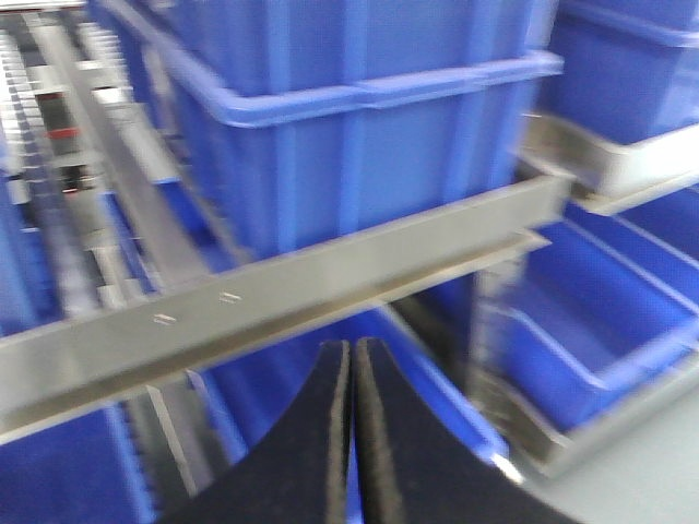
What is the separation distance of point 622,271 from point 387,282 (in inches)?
31.06

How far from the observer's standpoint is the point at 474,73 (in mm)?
516

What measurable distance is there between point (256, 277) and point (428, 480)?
44.7 cm

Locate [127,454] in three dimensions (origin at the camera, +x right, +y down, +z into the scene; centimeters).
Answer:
(-34.6, 32.8, 85.4)

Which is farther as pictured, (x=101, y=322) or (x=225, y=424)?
(x=225, y=424)

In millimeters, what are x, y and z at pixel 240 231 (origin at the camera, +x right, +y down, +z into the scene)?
(-109, -13, 549)

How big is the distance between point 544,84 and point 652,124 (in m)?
0.154

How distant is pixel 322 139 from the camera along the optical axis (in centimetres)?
47.3

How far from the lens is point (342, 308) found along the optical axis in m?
0.590

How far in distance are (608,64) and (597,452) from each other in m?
0.917

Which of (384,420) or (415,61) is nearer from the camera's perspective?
(384,420)

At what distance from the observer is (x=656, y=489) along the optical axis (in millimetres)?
1183

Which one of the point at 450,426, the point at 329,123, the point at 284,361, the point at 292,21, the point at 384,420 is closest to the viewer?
the point at 384,420

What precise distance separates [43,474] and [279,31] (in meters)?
0.856

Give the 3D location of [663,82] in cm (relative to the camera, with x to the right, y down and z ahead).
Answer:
(37.8, -19.6, 65.7)

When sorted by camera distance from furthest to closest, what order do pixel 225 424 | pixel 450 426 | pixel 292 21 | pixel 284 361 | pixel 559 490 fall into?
1. pixel 559 490
2. pixel 284 361
3. pixel 225 424
4. pixel 450 426
5. pixel 292 21

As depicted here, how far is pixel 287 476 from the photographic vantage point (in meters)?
0.068

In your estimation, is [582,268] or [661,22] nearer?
[661,22]

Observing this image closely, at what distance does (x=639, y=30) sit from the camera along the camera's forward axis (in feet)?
2.137

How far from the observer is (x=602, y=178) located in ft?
2.399

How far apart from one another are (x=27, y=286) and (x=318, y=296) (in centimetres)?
25.6

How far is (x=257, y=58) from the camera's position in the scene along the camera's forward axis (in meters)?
0.426

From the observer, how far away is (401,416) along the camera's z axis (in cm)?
8.4
